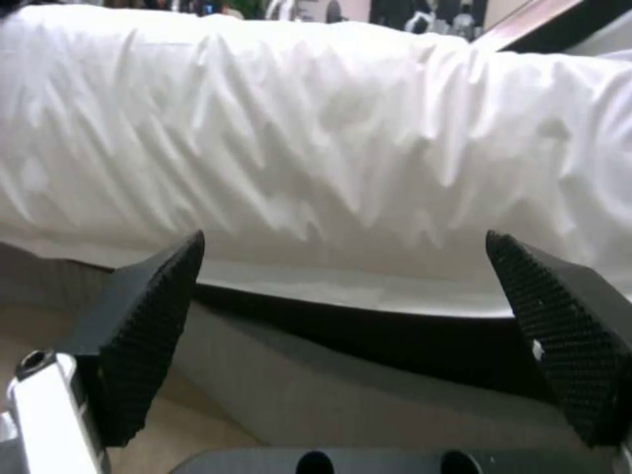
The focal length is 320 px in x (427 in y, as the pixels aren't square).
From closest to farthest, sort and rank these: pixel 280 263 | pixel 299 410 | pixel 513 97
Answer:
pixel 513 97
pixel 280 263
pixel 299 410

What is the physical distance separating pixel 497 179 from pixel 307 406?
1.276 feet

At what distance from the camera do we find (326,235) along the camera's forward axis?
0.361m

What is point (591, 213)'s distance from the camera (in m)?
0.280

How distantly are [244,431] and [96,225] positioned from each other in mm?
374

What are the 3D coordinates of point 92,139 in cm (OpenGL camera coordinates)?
(-33.7, 10.9, -47.5)

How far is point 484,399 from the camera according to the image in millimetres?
445

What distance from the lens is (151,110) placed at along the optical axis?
0.445m

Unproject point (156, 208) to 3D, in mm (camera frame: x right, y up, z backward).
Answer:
(-224, 30, -444)

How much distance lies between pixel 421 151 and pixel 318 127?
0.115 metres

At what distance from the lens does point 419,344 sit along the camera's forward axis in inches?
16.40

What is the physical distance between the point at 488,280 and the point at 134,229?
46.3 centimetres

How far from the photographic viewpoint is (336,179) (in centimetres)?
34.8

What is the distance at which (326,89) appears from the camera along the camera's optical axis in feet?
1.210

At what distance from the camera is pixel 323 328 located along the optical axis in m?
0.439

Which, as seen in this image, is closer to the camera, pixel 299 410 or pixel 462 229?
pixel 462 229

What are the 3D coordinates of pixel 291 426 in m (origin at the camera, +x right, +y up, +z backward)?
(-0.045, -0.246, -0.551)

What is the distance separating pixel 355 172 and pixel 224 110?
19.5cm

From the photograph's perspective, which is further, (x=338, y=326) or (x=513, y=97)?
(x=338, y=326)

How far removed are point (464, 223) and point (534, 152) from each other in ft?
0.255

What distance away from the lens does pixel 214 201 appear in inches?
16.21

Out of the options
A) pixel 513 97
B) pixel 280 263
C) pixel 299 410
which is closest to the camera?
pixel 513 97

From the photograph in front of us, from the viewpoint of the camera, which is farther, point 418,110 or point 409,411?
point 409,411
